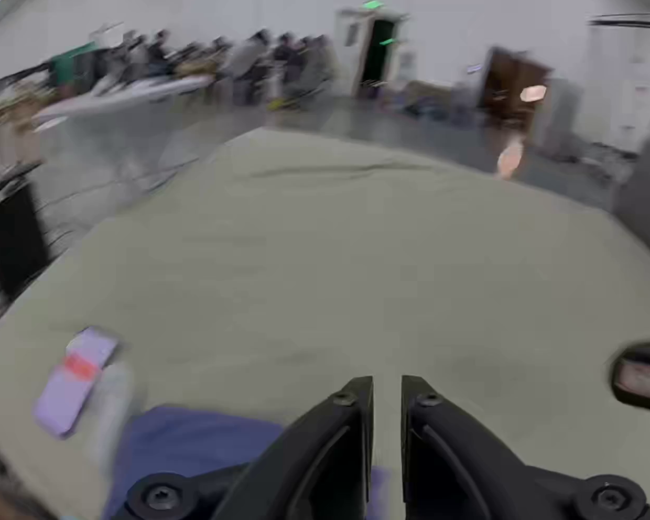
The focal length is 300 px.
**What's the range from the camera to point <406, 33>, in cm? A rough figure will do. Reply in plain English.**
From the lens, point <406, 33> is about 513cm away.

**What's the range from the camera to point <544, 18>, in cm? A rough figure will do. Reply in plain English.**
From the lens, point <544, 18> is about 394cm away.

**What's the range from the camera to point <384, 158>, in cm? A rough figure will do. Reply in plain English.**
From the lens, point <384, 158> is about 113cm away.

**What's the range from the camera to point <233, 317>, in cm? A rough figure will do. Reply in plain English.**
From the lens, point <233, 317> is about 45cm away.

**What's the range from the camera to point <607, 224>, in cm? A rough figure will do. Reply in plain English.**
From the lens, point <607, 224> is about 96cm away.

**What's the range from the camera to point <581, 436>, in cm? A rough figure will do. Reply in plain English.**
From the lens, point <581, 436> is about 27cm away.

